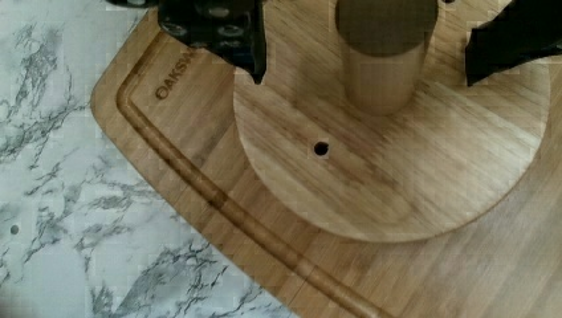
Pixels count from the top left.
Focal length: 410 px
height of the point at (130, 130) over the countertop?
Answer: About 19 mm
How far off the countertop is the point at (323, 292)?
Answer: About 16 mm
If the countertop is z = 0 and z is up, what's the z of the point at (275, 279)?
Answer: About 17 mm
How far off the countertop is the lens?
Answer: About 225 mm
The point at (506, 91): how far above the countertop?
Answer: About 39 mm
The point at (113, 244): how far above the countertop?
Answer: About 0 mm
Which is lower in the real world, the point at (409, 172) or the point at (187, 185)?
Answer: The point at (187, 185)
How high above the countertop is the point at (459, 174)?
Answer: About 39 mm
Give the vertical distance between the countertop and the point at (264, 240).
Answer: About 17 mm
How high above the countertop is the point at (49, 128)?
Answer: About 0 mm
